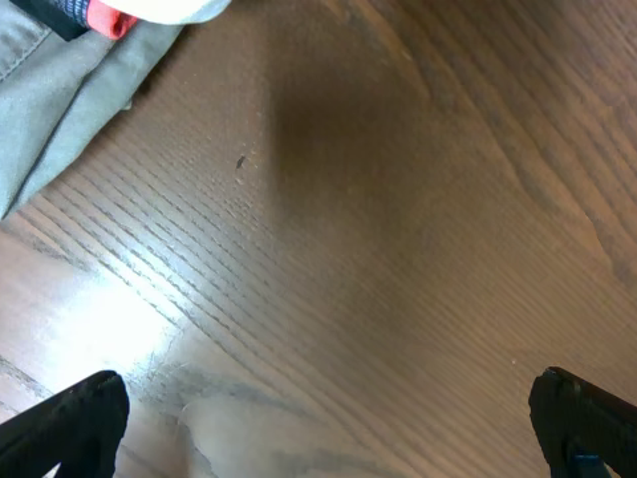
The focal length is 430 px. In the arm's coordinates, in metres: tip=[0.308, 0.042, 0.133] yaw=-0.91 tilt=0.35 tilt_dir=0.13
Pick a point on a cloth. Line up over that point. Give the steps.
Cloth: at (13, 92)
Spot straight below the gripper: (282, 259)
Offset right in the image ≈ -0.104 m
Offset up in the image ≈ 0.077 m
Image right, in the arm's axes = (cos(yaw), sin(yaw)) = (cos(-0.91), sin(-0.91)) = (0.614, -0.790)
Image up, in the arm's axes = (-sin(yaw), cos(yaw)) = (0.790, 0.614)
Move = offset right × image right + offset up × image up = -0.104 × (0.614, -0.790) + 0.077 × (0.790, 0.614) = (-0.003, 0.129) m
New position = tip + move = (0.308, 0.042) + (-0.003, 0.129) = (0.305, 0.171) m
Length of the move = √((-0.003)² + 0.129²) = 0.129 m
Already lined up (within 0.02 m)? 0.129 ≥ 0.02, so no
